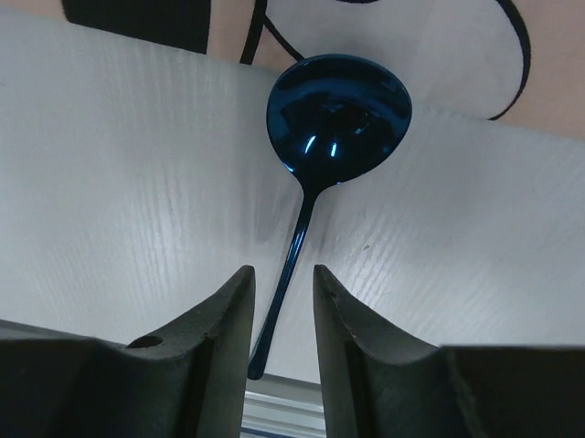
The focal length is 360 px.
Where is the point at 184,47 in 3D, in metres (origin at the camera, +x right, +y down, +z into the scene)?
(-0.031, -0.050, 0.101)

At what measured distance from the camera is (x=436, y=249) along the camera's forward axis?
0.14 m

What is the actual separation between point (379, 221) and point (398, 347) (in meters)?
0.07

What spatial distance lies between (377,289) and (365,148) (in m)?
0.08

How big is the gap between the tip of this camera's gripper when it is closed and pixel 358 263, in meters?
0.03

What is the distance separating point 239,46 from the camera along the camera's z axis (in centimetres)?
9.9

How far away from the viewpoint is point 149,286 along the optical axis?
0.594 ft

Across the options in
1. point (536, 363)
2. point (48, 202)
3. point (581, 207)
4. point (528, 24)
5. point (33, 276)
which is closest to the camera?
point (536, 363)

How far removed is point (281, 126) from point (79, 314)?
180mm

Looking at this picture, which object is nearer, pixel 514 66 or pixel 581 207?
pixel 514 66

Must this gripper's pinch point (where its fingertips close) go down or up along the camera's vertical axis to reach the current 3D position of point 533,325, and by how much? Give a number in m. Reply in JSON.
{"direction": "down", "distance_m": 0.028}

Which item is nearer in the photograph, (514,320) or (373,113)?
(373,113)

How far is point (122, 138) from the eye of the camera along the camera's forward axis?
12.5cm

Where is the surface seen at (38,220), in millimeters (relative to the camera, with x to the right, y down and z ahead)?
(-114, -1, 159)

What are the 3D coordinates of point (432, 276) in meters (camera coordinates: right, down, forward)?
(0.060, 0.023, 0.152)

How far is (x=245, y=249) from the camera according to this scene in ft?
0.51

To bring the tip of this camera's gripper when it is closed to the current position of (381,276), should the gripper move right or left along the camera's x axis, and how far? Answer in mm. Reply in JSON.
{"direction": "right", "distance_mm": 43}

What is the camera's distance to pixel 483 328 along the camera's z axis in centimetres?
17.1

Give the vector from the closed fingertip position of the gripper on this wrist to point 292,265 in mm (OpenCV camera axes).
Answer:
(4, -1, 6)

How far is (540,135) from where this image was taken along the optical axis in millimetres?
106

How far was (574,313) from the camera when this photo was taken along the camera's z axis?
6.15 inches

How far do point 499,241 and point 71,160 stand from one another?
6.50 inches

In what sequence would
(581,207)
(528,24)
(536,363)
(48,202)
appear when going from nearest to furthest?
1. (536,363)
2. (528,24)
3. (581,207)
4. (48,202)

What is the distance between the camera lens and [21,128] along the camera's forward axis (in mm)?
127

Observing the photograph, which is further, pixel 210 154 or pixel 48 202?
pixel 48 202

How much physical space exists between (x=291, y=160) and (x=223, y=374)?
0.223 feet

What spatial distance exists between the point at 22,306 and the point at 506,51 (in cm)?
26.4
